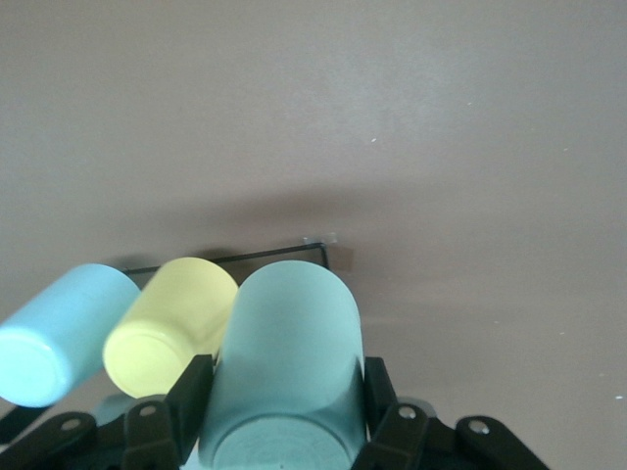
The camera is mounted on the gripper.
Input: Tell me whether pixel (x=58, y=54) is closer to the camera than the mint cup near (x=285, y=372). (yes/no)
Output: no
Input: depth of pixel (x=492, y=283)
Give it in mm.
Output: approx. 372 mm
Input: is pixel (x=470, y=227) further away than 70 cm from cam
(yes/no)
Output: no
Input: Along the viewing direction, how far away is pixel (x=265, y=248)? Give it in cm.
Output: approx. 37.2 cm
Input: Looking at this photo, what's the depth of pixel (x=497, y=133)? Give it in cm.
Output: approx. 34.0 cm
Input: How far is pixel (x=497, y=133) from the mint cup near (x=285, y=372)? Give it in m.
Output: approx. 0.305 m
